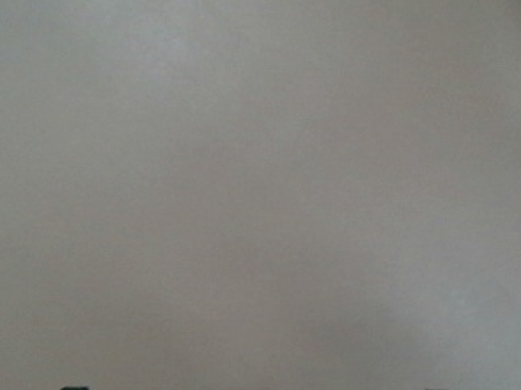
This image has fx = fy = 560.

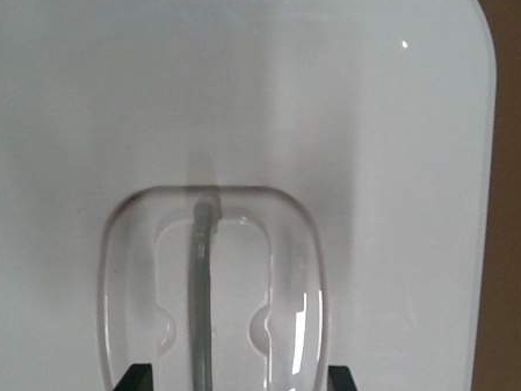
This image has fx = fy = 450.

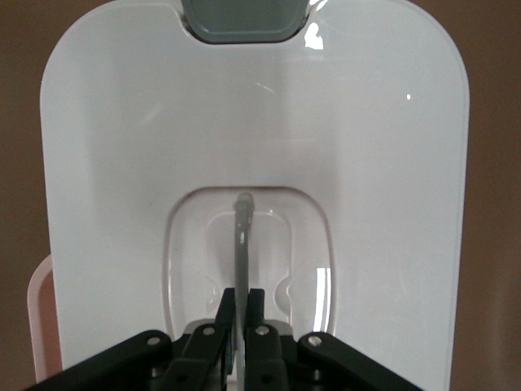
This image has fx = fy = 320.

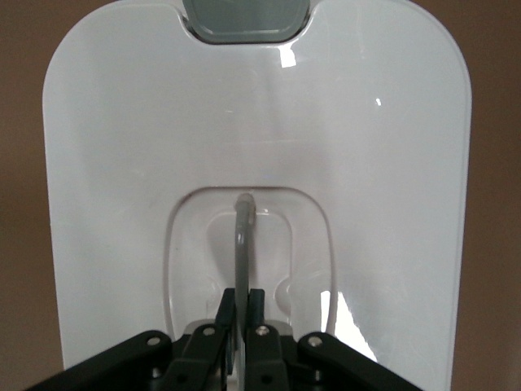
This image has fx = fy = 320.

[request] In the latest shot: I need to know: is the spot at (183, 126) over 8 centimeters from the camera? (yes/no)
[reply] yes
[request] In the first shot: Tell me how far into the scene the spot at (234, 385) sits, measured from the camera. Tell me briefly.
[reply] 55.0 centimeters or so.
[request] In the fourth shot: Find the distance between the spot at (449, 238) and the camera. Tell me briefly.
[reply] Close to 16.1 centimeters.
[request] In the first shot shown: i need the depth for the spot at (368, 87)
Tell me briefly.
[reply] Roughly 52.7 centimeters.
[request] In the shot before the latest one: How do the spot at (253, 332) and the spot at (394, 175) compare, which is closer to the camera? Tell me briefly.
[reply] That would be the spot at (253, 332).
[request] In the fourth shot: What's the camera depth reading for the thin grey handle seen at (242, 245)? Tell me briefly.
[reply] It's 15.5 centimeters away.
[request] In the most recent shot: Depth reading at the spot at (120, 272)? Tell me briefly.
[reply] That's 17.8 centimeters.
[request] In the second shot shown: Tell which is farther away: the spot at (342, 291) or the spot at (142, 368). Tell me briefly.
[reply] The spot at (342, 291) is the more distant one.
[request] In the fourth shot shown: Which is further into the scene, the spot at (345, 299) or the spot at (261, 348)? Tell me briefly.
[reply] The spot at (345, 299) is the farther one.
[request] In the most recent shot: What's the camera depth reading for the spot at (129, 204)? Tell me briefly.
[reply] 17.2 centimeters or so.
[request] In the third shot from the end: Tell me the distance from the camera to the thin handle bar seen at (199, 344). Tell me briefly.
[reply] The depth is 19.0 centimeters.
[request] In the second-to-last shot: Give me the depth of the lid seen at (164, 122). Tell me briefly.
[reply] Looks like 16.5 centimeters.
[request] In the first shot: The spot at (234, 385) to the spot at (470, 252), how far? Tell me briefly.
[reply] Roughly 26.7 centimeters in a straight line.
